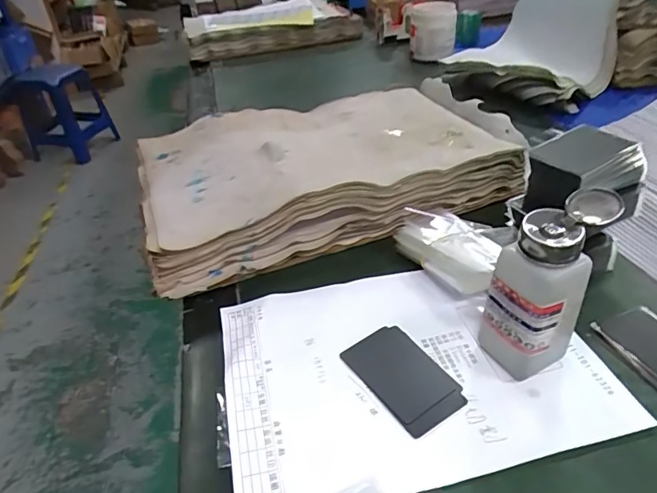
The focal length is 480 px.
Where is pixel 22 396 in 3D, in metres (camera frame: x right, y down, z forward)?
(-0.869, 0.425, 1.356)

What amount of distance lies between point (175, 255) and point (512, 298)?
0.30m

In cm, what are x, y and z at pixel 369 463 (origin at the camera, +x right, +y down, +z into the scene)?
(2.8, 14.8, 32.7)

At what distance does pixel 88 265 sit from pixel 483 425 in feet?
5.91

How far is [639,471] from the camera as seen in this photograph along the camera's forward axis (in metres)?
0.31

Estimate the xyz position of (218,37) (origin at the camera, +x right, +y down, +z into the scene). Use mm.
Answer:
(-290, -554, 1263)

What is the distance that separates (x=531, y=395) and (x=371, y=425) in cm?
12.5

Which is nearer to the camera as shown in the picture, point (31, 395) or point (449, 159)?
point (449, 159)

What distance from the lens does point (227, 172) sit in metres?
0.53

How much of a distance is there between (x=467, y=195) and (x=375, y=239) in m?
0.12

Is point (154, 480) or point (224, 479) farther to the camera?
point (154, 480)

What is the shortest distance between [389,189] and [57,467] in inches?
45.71

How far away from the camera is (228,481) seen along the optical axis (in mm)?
331

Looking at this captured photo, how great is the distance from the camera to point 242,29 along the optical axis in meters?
1.22

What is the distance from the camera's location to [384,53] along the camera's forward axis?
1231 mm

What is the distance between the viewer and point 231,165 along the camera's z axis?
0.53m

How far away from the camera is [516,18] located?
3.416ft

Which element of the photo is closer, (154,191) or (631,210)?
(631,210)

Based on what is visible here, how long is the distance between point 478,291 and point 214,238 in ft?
0.83

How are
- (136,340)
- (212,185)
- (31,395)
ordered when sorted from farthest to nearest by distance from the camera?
(136,340), (31,395), (212,185)

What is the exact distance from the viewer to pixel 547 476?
0.31m

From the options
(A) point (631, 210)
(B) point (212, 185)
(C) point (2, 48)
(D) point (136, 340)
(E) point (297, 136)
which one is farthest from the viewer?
(C) point (2, 48)

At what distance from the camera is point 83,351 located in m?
1.50
